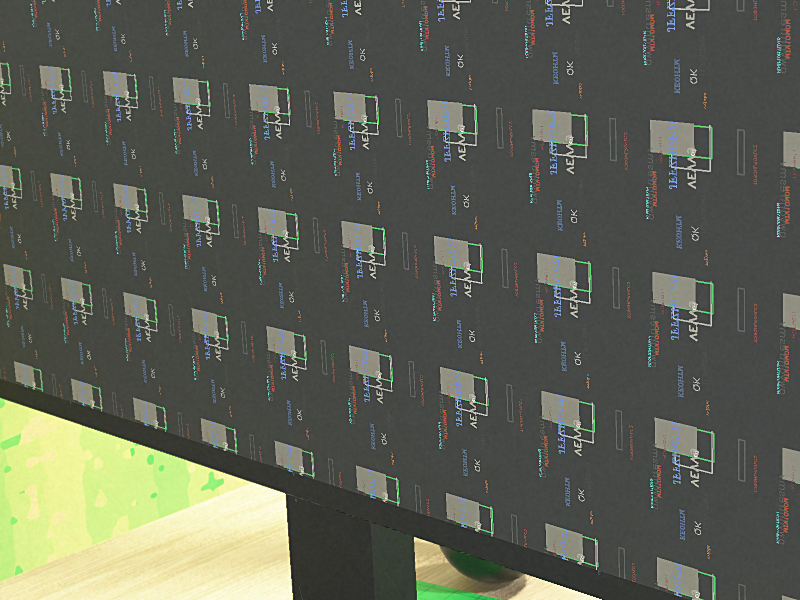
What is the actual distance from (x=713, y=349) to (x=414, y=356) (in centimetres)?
14.4

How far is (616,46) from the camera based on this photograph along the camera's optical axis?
1.921 feet

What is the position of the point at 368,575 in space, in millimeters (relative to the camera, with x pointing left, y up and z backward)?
(13, -118, -754)

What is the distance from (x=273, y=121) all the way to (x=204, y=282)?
0.305 feet

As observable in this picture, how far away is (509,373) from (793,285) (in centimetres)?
13.3

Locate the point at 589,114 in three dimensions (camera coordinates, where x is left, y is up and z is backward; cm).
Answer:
(-6.4, 6.3, -60.0)

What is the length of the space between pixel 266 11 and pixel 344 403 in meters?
0.162

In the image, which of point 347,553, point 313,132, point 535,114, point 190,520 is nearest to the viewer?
point 535,114

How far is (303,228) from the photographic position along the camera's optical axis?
2.364 feet

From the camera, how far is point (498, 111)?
2.066ft

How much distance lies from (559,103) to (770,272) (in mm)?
99

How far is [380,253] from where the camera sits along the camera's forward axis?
0.690 meters

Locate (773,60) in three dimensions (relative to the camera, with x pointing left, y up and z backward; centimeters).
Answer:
(-11.5, 7.4, -54.3)

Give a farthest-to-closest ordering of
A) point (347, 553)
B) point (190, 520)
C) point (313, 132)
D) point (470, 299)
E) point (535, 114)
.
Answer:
point (190, 520)
point (347, 553)
point (313, 132)
point (470, 299)
point (535, 114)

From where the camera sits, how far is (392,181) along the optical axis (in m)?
0.677

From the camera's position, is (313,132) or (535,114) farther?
(313,132)

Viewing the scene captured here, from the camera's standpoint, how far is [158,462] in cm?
120.5

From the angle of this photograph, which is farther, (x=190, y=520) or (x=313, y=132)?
(x=190, y=520)

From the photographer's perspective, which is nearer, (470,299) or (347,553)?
(470,299)

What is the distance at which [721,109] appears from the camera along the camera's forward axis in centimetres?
56.1

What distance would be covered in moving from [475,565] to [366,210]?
0.348m

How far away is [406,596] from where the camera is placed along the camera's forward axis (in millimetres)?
768

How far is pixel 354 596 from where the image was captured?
76.4 cm
